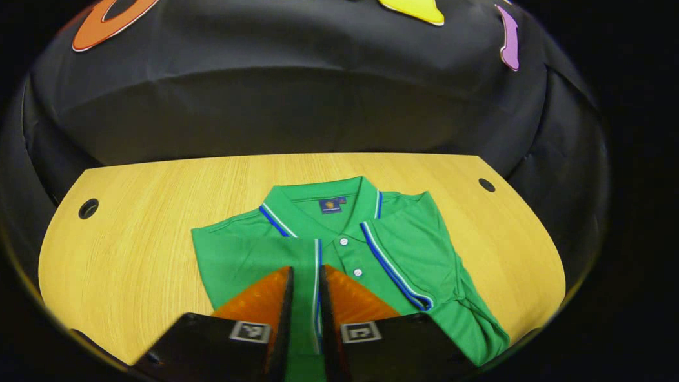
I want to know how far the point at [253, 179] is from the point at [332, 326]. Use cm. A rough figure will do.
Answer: 26
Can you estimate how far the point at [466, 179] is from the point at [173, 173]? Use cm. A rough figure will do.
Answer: 56
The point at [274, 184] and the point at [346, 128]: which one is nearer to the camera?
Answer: point at [274, 184]
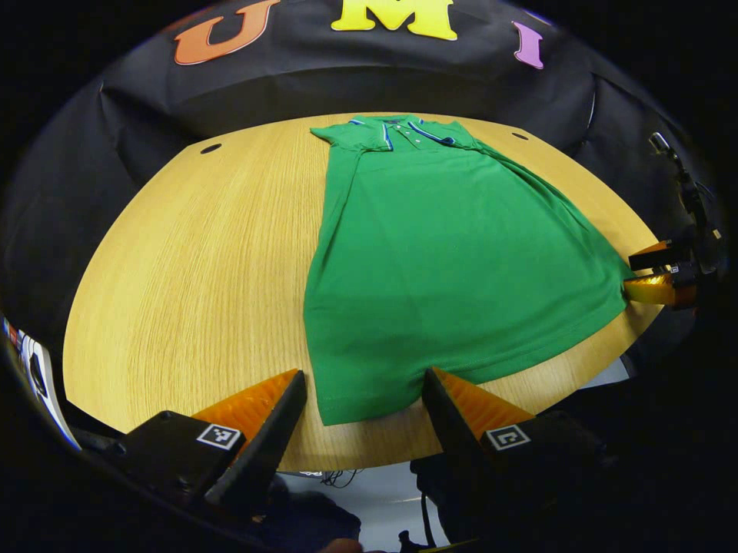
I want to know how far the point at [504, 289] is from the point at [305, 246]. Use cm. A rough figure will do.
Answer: 17
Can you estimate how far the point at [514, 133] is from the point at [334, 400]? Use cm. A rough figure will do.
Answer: 82
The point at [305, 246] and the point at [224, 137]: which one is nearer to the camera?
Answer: point at [305, 246]
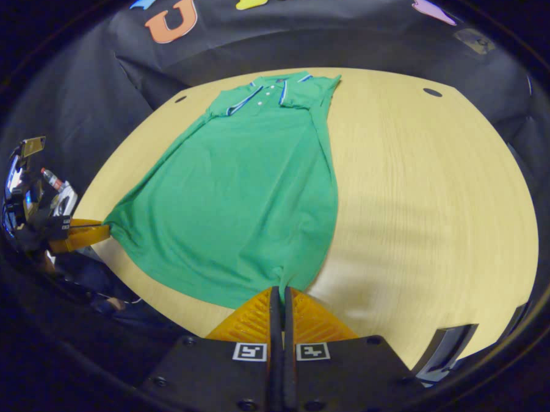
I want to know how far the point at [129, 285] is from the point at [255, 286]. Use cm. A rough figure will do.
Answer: 20
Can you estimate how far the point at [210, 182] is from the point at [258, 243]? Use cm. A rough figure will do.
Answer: 13
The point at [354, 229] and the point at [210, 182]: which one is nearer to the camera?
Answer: point at [354, 229]
